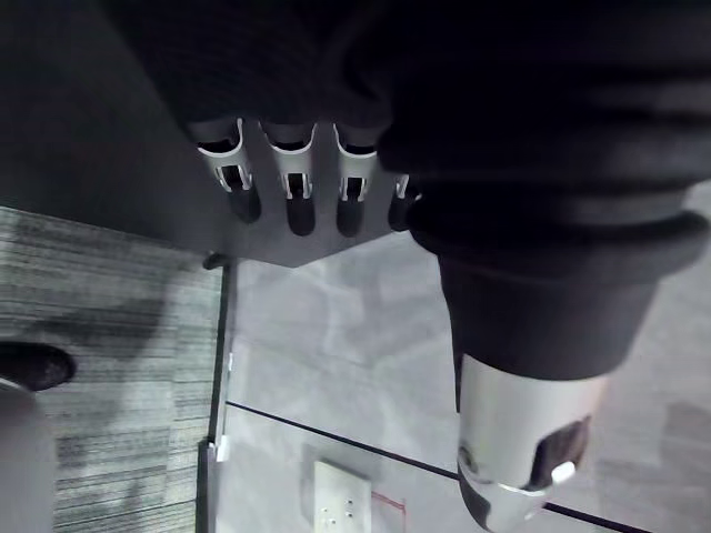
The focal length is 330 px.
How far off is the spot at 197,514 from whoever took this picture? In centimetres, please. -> 60.5 centimeters
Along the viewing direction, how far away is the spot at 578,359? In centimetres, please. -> 6.9 centimeters
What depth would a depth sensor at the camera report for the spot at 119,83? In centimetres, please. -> 12.1 centimeters
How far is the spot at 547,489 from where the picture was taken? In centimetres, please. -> 12.1 centimeters
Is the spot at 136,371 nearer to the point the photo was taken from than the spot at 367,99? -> No
